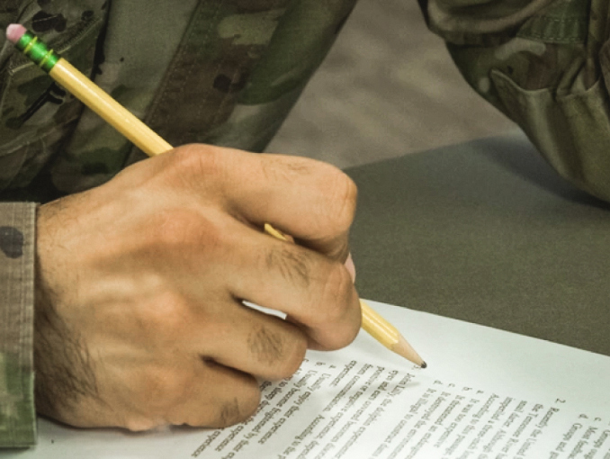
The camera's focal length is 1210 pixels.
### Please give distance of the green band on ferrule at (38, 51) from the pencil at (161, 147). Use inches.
My estimate is 1.9 inches.

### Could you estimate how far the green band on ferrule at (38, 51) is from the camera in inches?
Roughly 15.1 inches from the viewpoint.

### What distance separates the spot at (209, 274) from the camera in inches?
14.3 inches from the camera.

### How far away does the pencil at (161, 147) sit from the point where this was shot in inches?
The depth is 15.5 inches.

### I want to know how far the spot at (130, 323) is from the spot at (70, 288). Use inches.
Close to 0.9 inches.

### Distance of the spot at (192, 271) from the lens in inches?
14.3 inches from the camera.

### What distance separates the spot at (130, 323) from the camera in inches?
It's roughly 14.7 inches from the lens.

